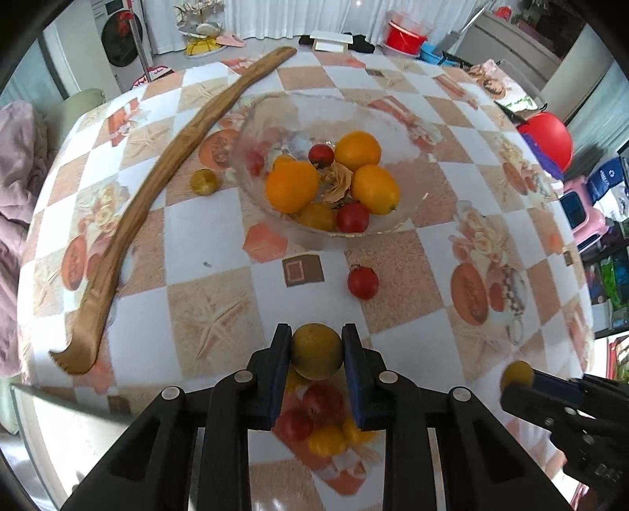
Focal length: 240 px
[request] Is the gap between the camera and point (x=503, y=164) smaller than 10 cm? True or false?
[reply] false
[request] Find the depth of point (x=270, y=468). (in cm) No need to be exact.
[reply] About 12 cm.
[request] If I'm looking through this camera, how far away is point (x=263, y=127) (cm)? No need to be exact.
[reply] That's 15 cm.
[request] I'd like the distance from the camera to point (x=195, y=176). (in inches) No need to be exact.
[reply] Maybe 6 in.
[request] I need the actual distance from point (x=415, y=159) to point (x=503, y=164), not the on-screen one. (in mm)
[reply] Somewhere around 205 mm.
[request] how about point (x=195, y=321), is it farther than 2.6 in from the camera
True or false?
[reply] true
